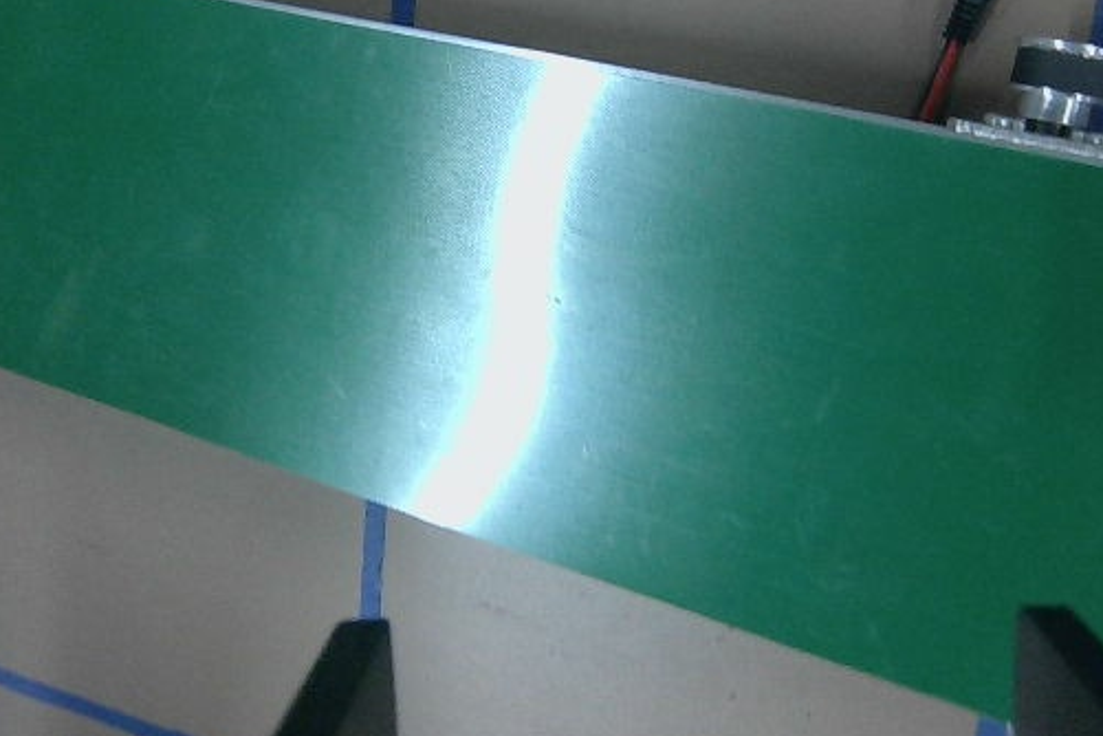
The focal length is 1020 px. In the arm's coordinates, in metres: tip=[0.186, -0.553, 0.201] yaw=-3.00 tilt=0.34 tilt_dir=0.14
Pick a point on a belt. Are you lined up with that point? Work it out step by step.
Belt: at (747, 393)
Where the gripper would land: (821, 432)
Gap right in the image ≈ -0.020 m
Gap up in the image ≈ 0.009 m
Image right, in the arm's axes = (cos(yaw), sin(yaw)) = (cos(-3.00), sin(-3.00)) = (-0.990, -0.141)
Image up, in the arm's axes = (-sin(yaw), cos(yaw)) = (0.141, -0.990)
Move = gap right × image right + gap up × image up = -0.020 × (-0.990, -0.141) + 0.009 × (0.141, -0.990) = (0.021, -0.006) m
New position = tip + move = (0.186, -0.553) + (0.021, -0.006) = (0.207, -0.559) m
Length of the move = √(0.021² + (-0.006)²) = 0.022 m
Lined up (within 0.02 m)? 0.022 ≥ 0.02, so no
